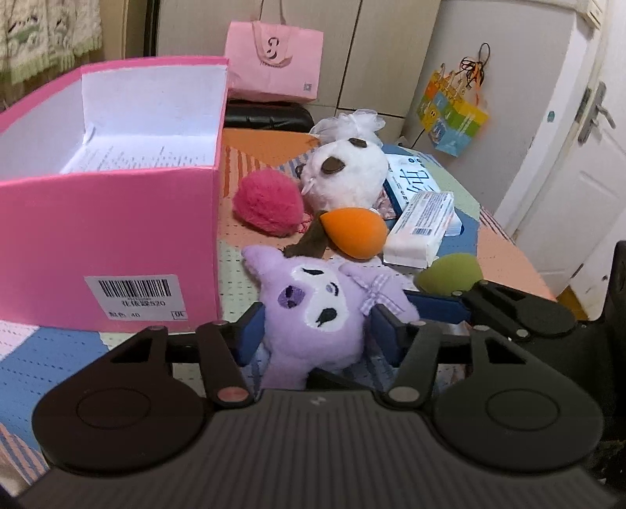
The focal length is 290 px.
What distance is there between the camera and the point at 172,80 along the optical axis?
279 mm

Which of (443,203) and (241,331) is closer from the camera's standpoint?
(241,331)

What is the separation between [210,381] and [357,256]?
0.177 metres

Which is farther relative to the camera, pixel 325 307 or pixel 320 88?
pixel 320 88

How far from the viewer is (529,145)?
0.620 m

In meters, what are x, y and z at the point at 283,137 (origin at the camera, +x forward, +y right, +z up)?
(0.392, -0.047, 0.146)

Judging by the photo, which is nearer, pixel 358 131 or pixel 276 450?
pixel 276 450

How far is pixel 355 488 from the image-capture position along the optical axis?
0.034 m

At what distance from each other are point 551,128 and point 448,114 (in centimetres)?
34.0

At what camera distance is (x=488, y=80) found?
28.45 inches

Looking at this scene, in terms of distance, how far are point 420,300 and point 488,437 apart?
0.148 m

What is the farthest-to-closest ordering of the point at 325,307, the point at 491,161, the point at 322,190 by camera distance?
the point at 491,161 > the point at 322,190 > the point at 325,307

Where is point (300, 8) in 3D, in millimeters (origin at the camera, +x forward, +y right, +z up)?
(765, -54, 798)

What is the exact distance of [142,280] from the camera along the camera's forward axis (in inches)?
4.57

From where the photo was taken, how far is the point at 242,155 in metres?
0.331

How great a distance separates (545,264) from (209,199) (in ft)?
4.469

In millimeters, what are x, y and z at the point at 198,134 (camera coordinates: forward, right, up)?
(334, -151, 137)

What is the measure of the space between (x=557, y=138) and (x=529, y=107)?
0.126 meters

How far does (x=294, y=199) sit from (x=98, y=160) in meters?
0.248

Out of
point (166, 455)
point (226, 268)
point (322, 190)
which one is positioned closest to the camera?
point (166, 455)

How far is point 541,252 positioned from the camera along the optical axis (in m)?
0.914

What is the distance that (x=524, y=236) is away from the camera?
826 millimetres

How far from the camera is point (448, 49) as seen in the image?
2.910ft
